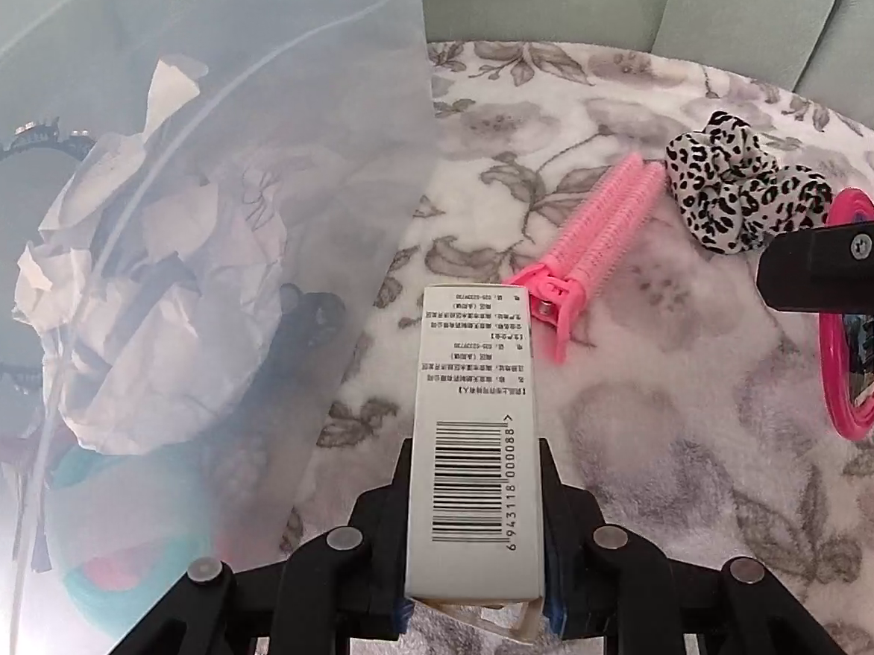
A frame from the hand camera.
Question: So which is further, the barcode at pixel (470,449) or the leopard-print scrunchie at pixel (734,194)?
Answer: leopard-print scrunchie

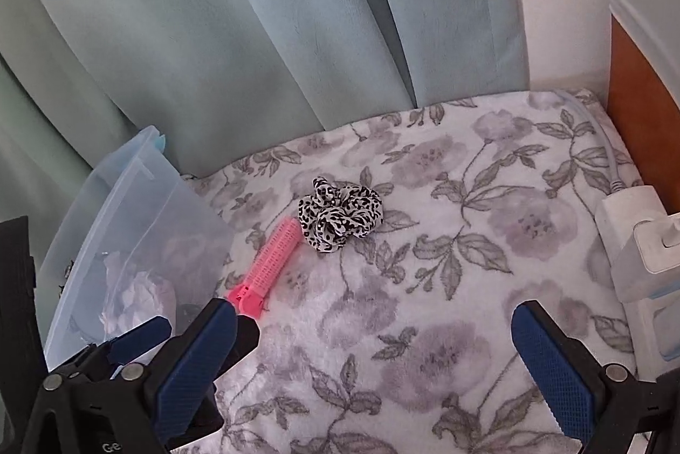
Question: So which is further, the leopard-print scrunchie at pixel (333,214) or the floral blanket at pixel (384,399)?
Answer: leopard-print scrunchie

